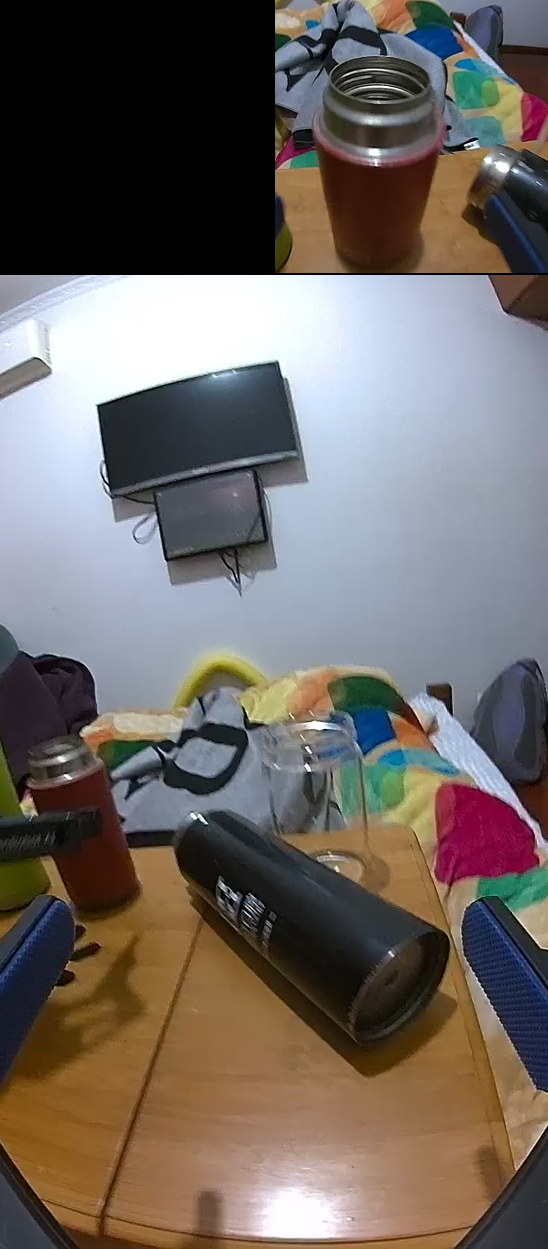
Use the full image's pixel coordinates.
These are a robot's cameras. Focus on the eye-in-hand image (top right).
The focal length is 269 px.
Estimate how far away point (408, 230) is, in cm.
13.7
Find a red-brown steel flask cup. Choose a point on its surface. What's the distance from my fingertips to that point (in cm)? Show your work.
Where the fingertips would meet: pixel (384, 191), depth ≈ 13.1 cm
Red-brown steel flask cup: pixel (378, 162), depth ≈ 9.8 cm
Forward = object depth - fingertip depth = 9.8 - 13.1 = -3.3 cm
Right of the fingertips ≈ -0.2 cm
Down from the fingertips ≈ -1.9 cm
Total distance = sqrt(forward^2 + right^2 + down^2) = sqrt((-3.3)^2 + (-0.2)^2 + (-1.9)^2) = 3.8 cm
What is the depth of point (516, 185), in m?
0.158
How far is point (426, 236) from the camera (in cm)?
18.6
